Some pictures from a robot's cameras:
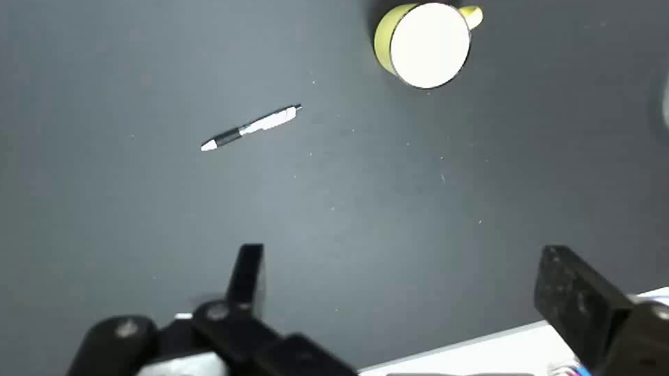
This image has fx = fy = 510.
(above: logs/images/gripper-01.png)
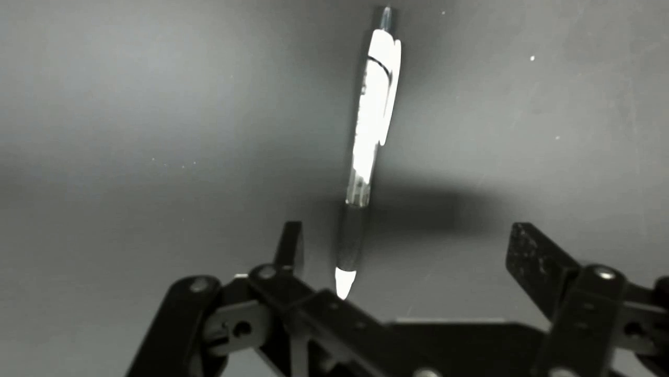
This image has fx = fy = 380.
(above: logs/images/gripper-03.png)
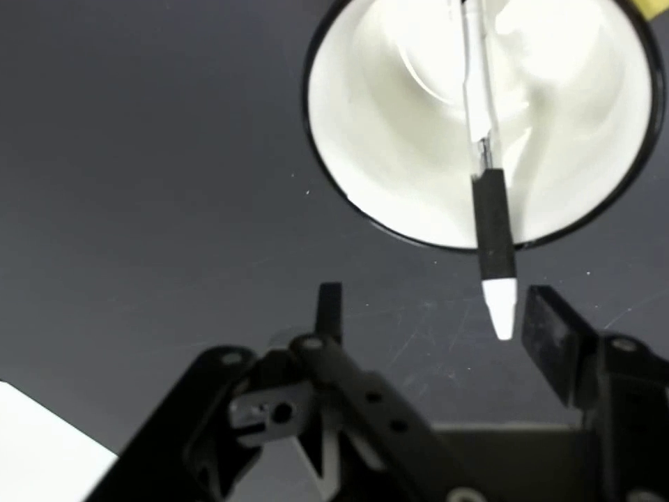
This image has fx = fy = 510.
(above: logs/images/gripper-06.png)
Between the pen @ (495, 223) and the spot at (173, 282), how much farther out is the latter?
232 millimetres
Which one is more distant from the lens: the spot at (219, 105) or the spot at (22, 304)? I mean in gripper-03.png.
The spot at (22, 304)
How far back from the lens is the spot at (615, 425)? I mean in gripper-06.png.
86 millimetres
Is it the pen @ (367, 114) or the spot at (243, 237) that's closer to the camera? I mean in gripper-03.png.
The pen @ (367, 114)
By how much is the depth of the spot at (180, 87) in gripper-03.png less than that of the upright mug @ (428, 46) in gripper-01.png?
407 millimetres
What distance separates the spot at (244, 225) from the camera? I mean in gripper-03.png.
201 millimetres
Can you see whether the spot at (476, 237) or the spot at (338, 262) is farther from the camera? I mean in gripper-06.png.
The spot at (338, 262)
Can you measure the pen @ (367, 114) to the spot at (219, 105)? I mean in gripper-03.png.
71 millimetres
